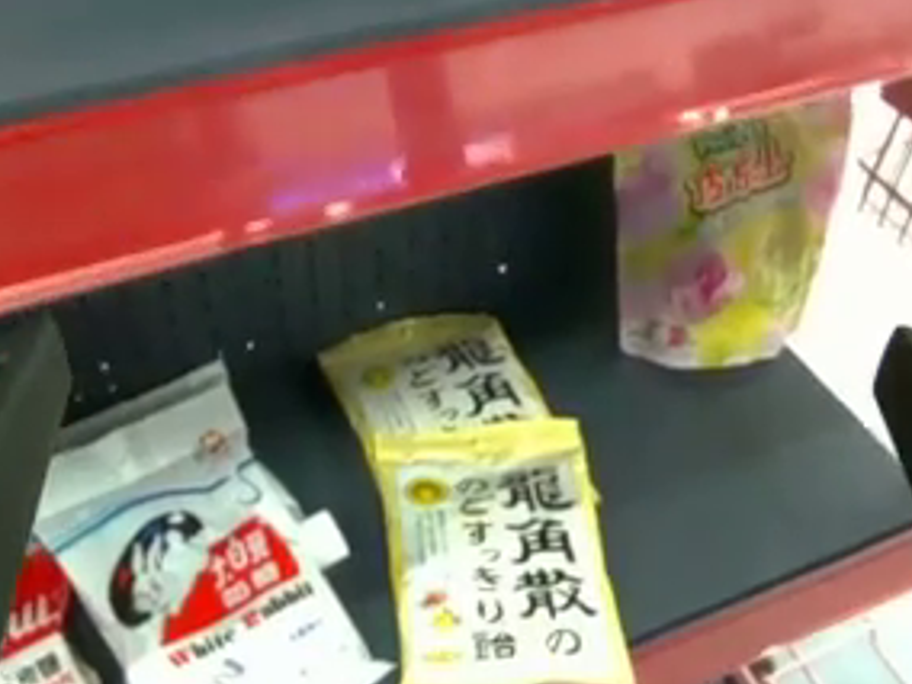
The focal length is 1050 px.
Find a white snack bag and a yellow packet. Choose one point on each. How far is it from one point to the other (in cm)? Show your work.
White snack bag: pixel (178, 534), depth ≈ 59.4 cm
Yellow packet: pixel (505, 595), depth ≈ 59.5 cm
Difference in the image plane ≈ 18.8 cm
Depth difference = 59.5 − 59.4 = 0.1 cm
Total distance = √(difference in the image plane² + depth difference²) = √(18.8² + 0.1²) = 18.8 cm
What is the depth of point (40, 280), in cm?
24.6
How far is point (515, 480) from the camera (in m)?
0.654
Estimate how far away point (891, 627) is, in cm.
120.8
